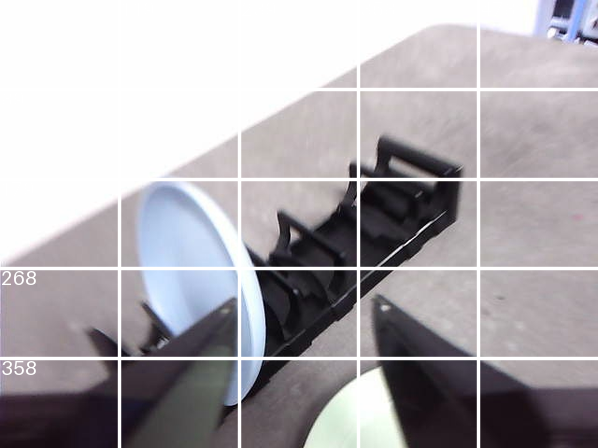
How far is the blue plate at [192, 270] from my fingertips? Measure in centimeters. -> 29.2
